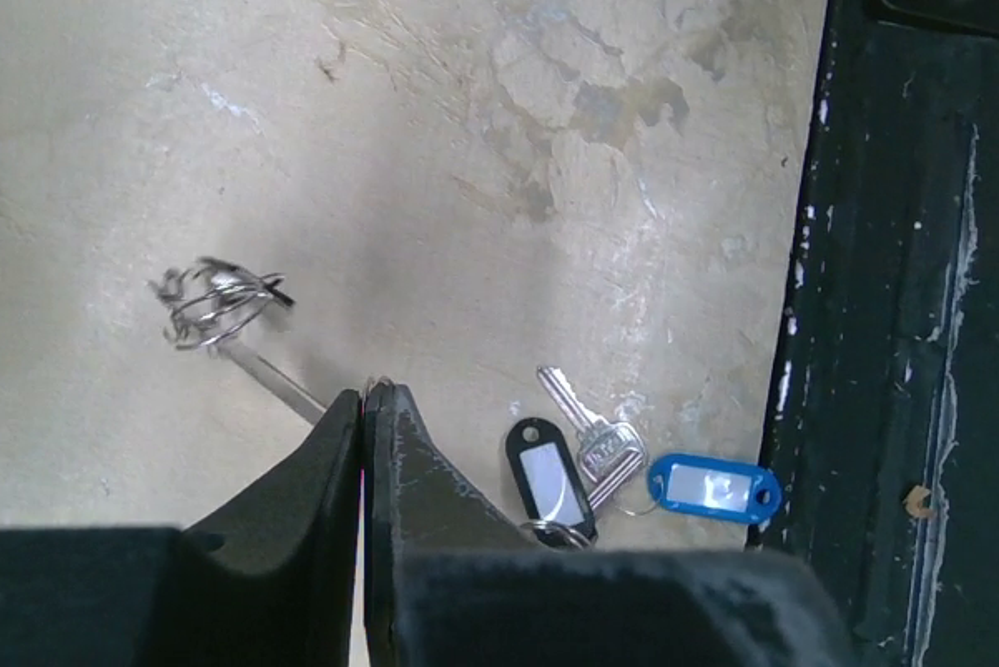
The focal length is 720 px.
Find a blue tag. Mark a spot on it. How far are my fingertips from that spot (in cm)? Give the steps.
Where the fingertips would meet: at (376, 396), depth: about 14.8 cm
Blue tag: at (705, 488), depth: about 26.5 cm
Forward = object depth - fingertip depth = 26.5 - 14.8 = 11.7 cm
Right of the fingertips: about 11.6 cm
Down from the fingertips: about 5.4 cm
Distance = sqrt(forward^2 + right^2 + down^2) = sqrt(11.7^2 + 11.6^2 + 5.4^2) = 17.3 cm
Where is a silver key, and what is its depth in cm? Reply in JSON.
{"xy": [612, 443], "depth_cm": 27.1}
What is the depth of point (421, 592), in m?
0.032
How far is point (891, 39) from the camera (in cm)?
29.5
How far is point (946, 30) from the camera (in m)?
0.293
